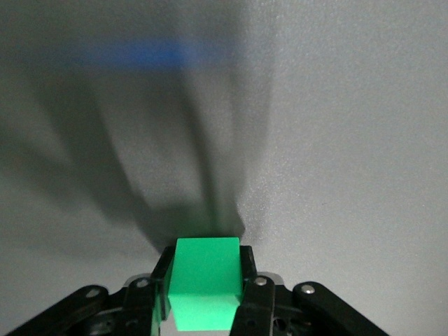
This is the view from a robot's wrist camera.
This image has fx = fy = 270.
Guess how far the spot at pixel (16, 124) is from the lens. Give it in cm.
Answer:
That's 10.6 centimeters.
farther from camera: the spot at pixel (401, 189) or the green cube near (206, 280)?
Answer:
the spot at pixel (401, 189)
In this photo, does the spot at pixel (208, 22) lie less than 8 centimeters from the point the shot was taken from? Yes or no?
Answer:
No
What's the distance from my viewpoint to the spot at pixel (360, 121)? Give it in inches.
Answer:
Approximately 5.0 inches.
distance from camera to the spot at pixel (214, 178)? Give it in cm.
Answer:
Maybe 13.3 centimeters.
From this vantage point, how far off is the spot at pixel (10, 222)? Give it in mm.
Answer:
It's 131 millimeters away.
